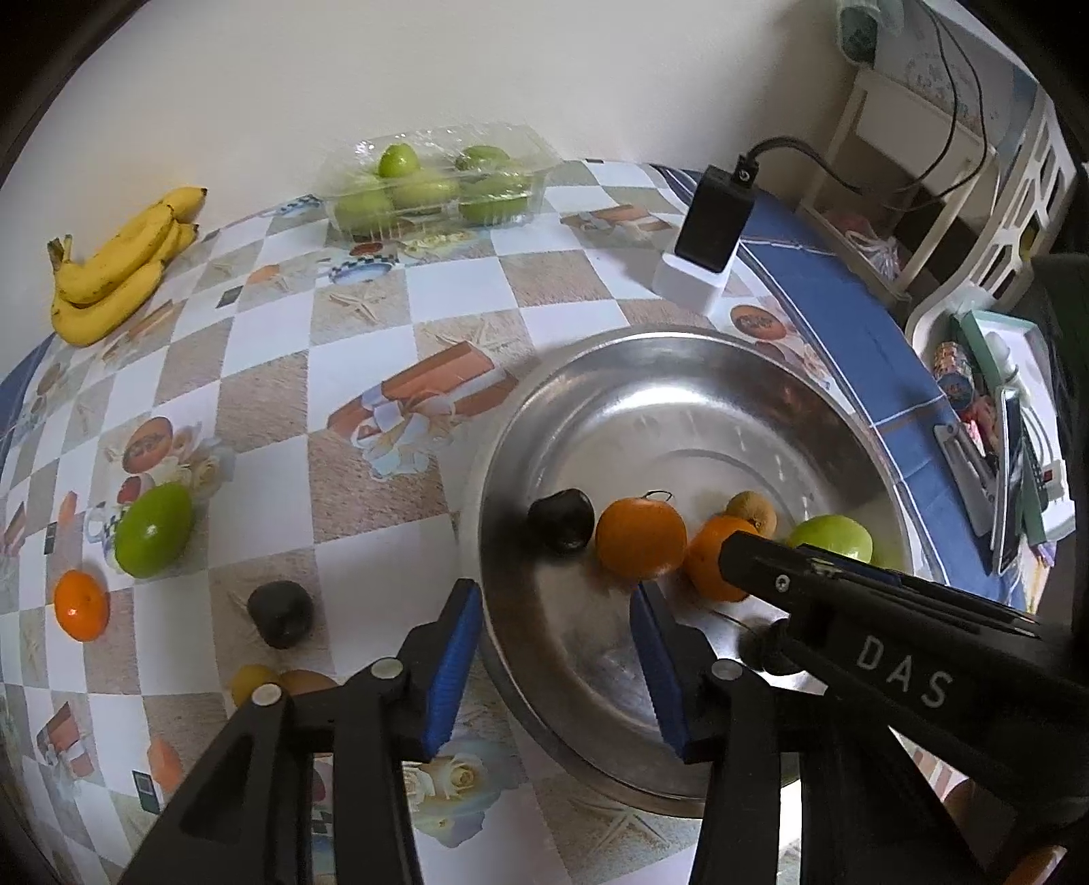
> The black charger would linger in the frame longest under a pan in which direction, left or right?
right
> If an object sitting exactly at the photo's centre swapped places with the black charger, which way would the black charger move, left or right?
left
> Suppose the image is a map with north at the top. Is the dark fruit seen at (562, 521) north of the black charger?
no
